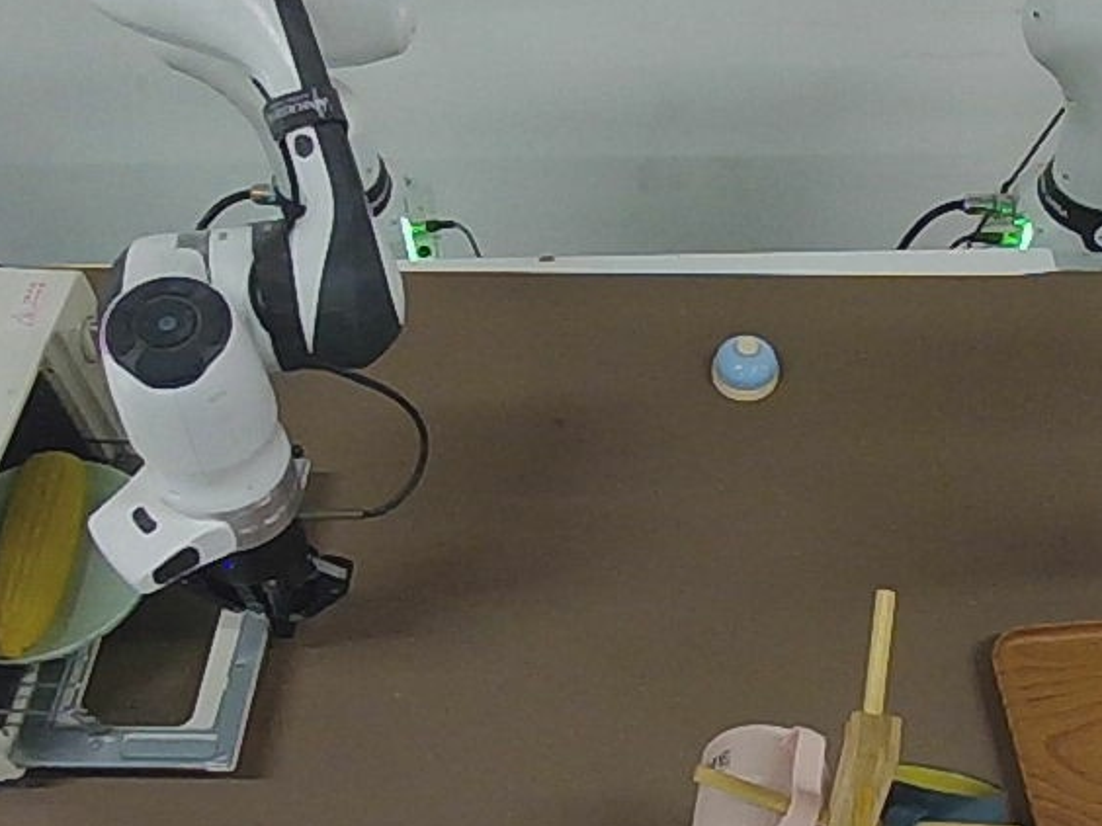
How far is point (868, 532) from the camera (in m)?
1.065
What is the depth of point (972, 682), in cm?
97.6
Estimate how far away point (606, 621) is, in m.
1.004
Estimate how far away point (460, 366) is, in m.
1.169
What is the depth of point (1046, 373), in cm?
117.1
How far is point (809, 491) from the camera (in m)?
1.086
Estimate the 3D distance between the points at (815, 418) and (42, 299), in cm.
65.5
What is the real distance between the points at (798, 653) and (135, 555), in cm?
50.0
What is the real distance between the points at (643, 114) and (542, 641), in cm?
108.7
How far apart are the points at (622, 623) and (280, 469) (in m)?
0.330
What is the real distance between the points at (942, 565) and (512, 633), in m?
0.373
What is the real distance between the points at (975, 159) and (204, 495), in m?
1.490
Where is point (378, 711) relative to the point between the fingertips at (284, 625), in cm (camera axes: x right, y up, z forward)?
8.0, -6.7, -1.5
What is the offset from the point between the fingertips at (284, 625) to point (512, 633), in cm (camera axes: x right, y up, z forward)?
18.0, -0.9, 2.7
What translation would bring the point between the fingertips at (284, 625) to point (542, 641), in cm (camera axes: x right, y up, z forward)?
20.4, -1.5, 2.4
